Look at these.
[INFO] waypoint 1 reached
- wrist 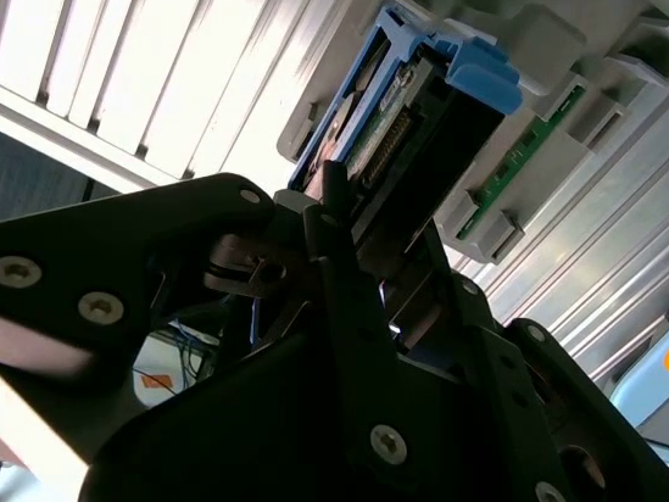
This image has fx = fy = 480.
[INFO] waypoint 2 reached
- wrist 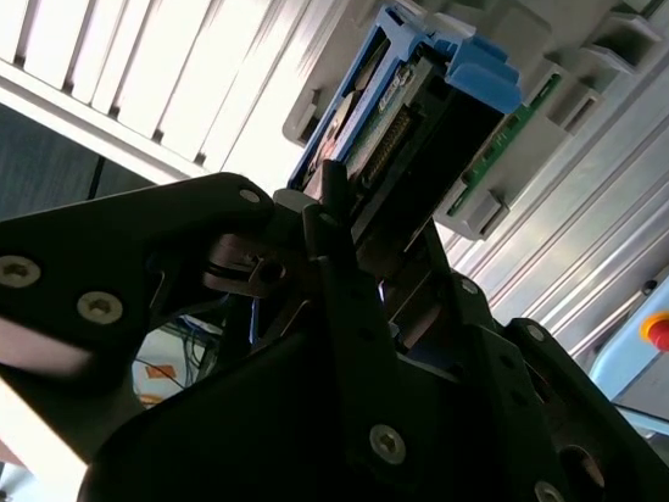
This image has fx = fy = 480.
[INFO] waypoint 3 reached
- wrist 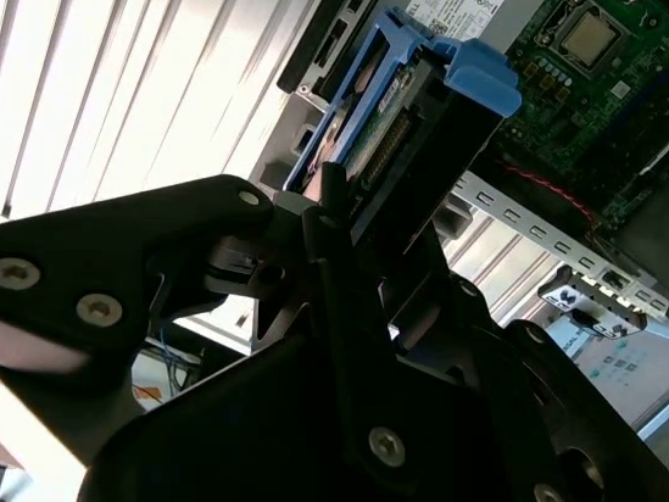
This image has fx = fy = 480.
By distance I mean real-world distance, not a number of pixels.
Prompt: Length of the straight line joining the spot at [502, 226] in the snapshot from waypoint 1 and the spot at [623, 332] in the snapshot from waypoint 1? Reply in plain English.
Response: As the crow flies, the spot at [502, 226] in the snapshot from waypoint 1 to the spot at [623, 332] in the snapshot from waypoint 1 is 18.8 cm.

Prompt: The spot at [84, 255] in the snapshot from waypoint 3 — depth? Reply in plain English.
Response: The spot at [84, 255] in the snapshot from waypoint 3 appears at a camera distance of 7.6 cm.

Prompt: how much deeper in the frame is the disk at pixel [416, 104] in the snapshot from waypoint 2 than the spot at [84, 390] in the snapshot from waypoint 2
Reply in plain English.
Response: Compared with the spot at [84, 390] in the snapshot from waypoint 2, the disk at pixel [416, 104] in the snapshot from waypoint 2 is farther from the lens by 5.6 cm.

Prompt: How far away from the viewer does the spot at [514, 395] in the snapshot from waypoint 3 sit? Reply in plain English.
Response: The camera sees the spot at [514, 395] in the snapshot from waypoint 3 at a depth of 8.7 cm.

